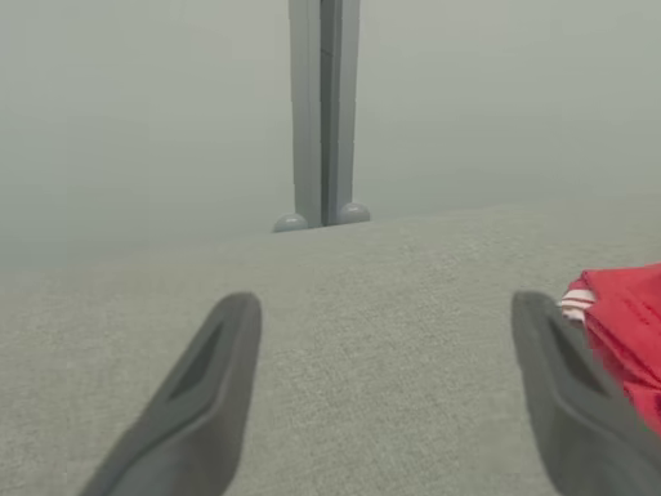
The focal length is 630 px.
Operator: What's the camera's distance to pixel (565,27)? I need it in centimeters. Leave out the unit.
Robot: 65.7
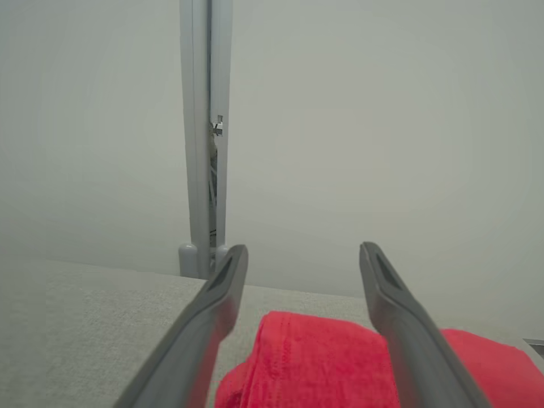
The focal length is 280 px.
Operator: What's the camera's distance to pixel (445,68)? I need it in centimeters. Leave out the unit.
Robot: 38.7
